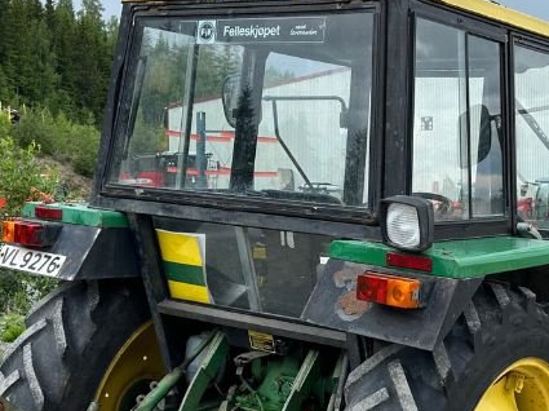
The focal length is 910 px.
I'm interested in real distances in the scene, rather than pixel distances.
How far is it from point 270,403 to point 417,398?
0.96m

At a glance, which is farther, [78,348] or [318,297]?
[78,348]

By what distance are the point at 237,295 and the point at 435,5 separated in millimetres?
1304

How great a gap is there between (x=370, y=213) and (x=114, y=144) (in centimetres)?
135

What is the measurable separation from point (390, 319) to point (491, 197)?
0.99m

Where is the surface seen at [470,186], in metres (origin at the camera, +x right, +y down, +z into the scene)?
(0.75, -0.07, 3.41)

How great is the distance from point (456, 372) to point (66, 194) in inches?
113

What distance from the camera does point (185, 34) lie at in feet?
12.4

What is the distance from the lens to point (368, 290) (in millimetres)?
2751

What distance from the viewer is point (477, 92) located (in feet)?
11.4

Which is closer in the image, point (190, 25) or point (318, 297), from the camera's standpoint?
point (318, 297)

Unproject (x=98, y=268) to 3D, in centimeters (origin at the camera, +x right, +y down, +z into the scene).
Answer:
(-67, 25, 365)

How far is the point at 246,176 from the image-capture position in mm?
3470

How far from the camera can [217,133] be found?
363 centimetres

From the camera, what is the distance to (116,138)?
394 cm

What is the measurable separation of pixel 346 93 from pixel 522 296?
963 mm

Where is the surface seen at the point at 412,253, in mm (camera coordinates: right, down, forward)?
(433, 151, 2809)

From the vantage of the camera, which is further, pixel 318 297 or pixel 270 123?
pixel 270 123

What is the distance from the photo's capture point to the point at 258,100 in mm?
3553

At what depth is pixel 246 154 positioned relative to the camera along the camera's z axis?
3.50 m

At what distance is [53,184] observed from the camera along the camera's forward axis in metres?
12.6
